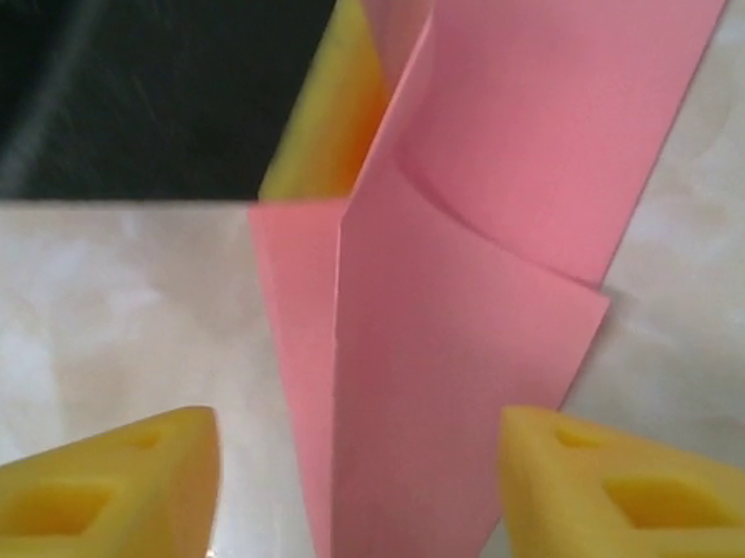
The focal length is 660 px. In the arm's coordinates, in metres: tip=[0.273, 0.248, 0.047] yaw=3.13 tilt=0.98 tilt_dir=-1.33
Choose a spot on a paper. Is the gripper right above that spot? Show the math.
Paper: at (543, 2)
Where the gripper would land: (429, 460)
Offset right in the picture ≈ 0.035 m
Offset up in the picture ≈ 0.097 m
Picture right, in the arm's axes = (cos(yaw), sin(yaw)) = (cos(3.13), sin(3.13)) = (-1.000, 0.012)
Picture up, in the arm's axes = (-sin(yaw), cos(yaw)) = (-0.012, -1.000)
Move = offset right · picture right + offset up · picture up = 0.035 · (-1.000, 0.012) + 0.097 · (-0.012, -1.000) = (-0.036, -0.097) m
New position = tip + move = (0.273, 0.248) + (-0.036, -0.097) = (0.237, 0.151) m
Length of the move = √((-0.036)² + (-0.097)²) = 0.103 m
Lined up (within 0.02 m)? 0.103 ≥ 0.02, so no
